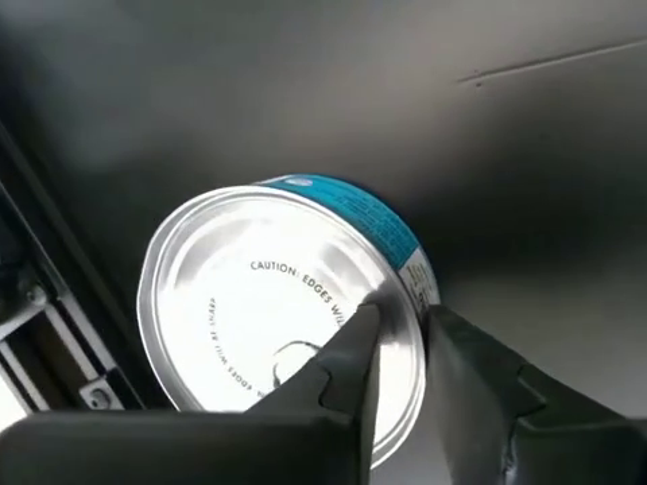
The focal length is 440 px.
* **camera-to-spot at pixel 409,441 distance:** 15cm
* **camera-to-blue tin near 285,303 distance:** 12cm
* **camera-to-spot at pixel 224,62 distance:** 14cm
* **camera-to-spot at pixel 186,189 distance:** 16cm
